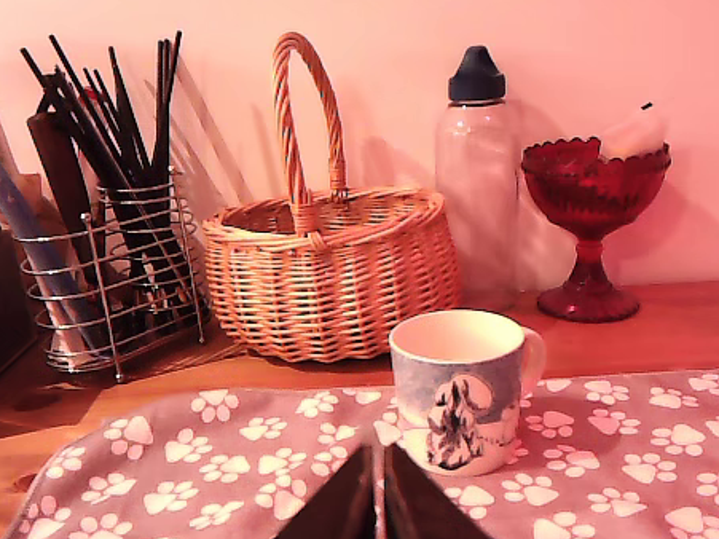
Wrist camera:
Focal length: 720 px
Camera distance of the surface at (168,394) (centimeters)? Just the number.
57.0
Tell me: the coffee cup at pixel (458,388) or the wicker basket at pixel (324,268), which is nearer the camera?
coffee cup
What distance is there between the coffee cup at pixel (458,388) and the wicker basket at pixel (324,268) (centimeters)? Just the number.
19.3
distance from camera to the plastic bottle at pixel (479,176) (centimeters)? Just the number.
64.9
